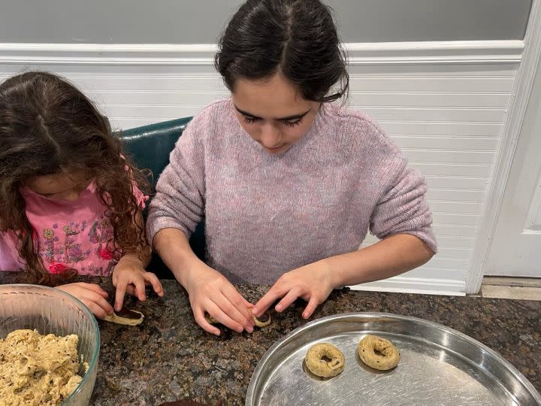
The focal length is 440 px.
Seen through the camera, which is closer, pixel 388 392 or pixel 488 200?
pixel 388 392

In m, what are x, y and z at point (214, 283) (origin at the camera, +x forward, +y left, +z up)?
(0.79, 0.10, -0.15)

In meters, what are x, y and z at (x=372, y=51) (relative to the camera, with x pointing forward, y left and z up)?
(1.69, -0.38, 0.57)

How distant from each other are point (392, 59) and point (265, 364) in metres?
1.38

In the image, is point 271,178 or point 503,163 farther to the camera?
point 503,163

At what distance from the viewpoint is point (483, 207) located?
79.6 inches

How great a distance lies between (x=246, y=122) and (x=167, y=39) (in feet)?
3.43

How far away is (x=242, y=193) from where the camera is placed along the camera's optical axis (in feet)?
3.34

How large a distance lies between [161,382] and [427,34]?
5.12 feet

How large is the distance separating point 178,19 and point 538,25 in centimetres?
131

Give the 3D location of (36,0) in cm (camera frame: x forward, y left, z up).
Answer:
(166, 92, 80)

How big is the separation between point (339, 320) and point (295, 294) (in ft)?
0.28

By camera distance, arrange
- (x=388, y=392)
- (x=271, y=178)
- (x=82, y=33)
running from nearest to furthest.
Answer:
1. (x=388, y=392)
2. (x=271, y=178)
3. (x=82, y=33)

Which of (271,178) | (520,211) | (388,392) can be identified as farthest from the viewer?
(520,211)

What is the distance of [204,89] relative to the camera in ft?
5.96

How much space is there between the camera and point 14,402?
556mm

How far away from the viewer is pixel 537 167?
6.61ft

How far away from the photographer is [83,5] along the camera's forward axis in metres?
1.66

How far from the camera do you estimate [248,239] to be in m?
1.05

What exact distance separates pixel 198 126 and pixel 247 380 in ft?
1.94

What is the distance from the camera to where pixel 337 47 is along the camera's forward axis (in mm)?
806

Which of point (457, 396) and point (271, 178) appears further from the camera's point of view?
point (271, 178)

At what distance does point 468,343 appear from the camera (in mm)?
725
